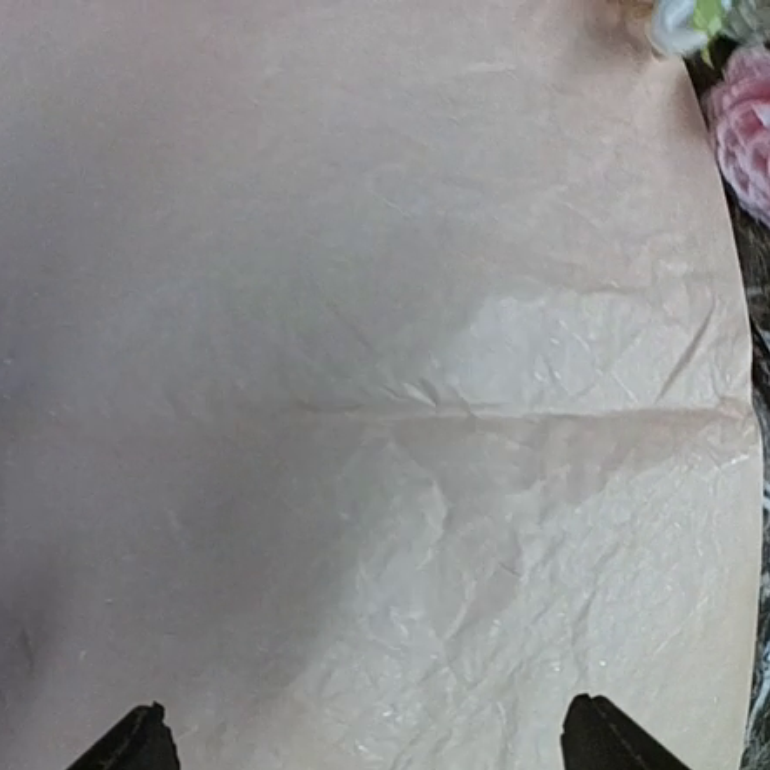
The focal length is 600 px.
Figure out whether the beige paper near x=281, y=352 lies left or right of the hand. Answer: left
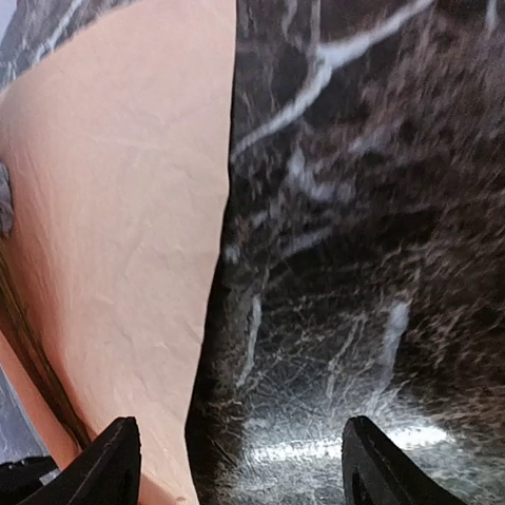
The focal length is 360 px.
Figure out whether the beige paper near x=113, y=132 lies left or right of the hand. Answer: left
